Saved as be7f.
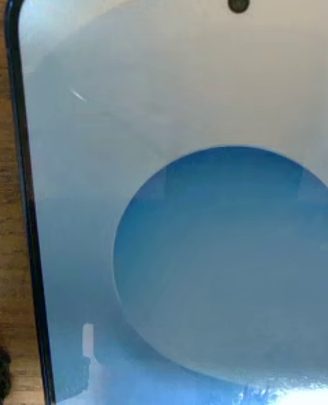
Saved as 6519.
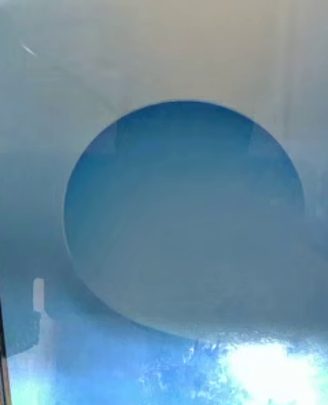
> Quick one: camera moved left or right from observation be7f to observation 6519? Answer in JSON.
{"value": "right"}
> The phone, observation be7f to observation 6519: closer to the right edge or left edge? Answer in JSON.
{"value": "left edge"}
